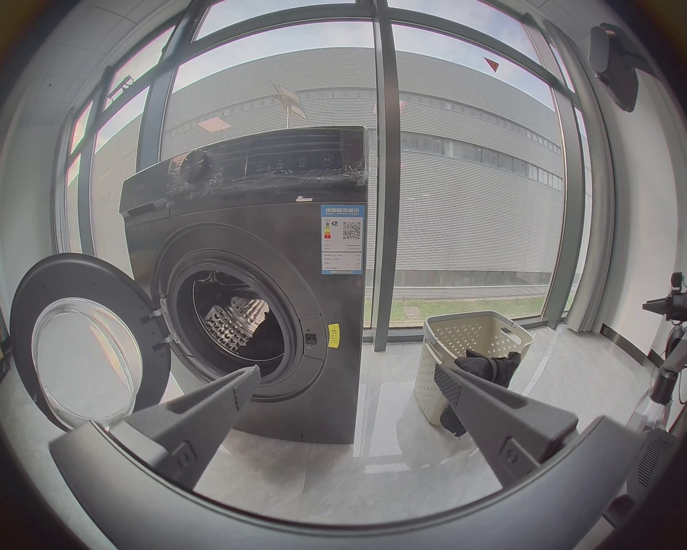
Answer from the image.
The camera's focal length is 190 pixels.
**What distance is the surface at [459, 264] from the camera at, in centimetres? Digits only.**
98.2

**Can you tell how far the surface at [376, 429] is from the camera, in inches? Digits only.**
21.5

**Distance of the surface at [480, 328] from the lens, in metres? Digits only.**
0.674

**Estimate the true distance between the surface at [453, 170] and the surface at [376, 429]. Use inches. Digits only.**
48.8

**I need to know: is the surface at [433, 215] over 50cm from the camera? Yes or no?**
yes

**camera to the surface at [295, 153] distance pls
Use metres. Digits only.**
0.245

